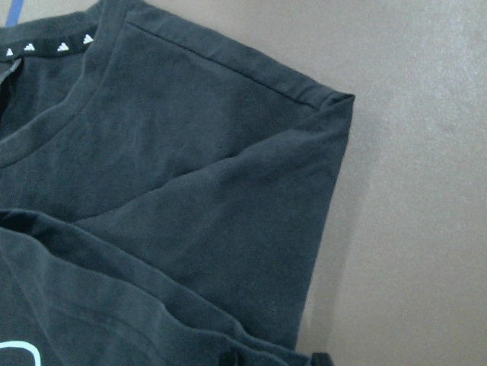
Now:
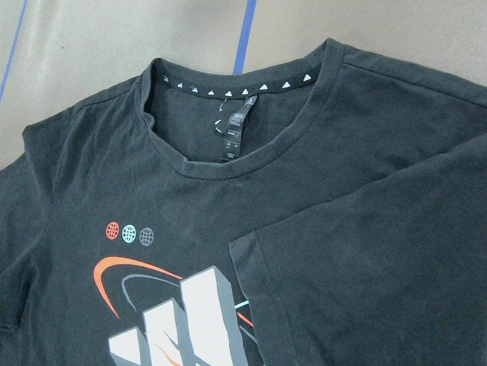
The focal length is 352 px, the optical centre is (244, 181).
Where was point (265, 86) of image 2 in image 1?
[31, 46]
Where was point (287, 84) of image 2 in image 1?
[64, 46]
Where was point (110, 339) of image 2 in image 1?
out of view
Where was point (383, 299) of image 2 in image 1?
[142, 355]
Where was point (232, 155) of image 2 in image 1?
out of view
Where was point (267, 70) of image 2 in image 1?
[37, 23]
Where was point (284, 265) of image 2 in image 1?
[31, 302]
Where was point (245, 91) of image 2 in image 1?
[9, 52]
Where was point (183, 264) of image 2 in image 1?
out of view
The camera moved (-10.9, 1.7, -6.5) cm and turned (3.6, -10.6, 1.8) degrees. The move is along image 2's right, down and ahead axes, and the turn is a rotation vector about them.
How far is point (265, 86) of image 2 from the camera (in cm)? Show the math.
In image 1: (31, 46)
Lens distortion: small
Corrected for the turn = (31, 46) rotated by (-3.6, 10.6, -1.8) degrees = (112, 86)
Parallax in x = 112 − 265 = -153 px
Pixels from centre = 112 − 244 = -132 px
Depth = (focal length × move right − pixels from centre × move ahead) ÷ parallax = (352 × (-10.9) − (-132) × (-6.5)) ÷ (-153) = (-3836.8 − 858) ÷ (-153) = -4694.8 ÷ (-153) = 30.7 cm
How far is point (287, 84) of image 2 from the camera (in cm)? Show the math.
In image 1: (64, 46)
Lens distortion: small
Corrected for the turn = (64, 46) rotated by (-3.6, 10.6, -1.8) degrees = (139, 84)
Parallax in x = 139 − 287 = -148 px
Pixels from centre = 139 − 244 = -105 px
Depth = (focal length × move right − pixels from centre × move ahead) ÷ parallax = (352 × (-10.9) − (-105) × (-6.5)) ÷ (-148) = (-3836.8 − 682.5) ÷ (-148) = -4519.3 ÷ (-148) = 30.5 cm
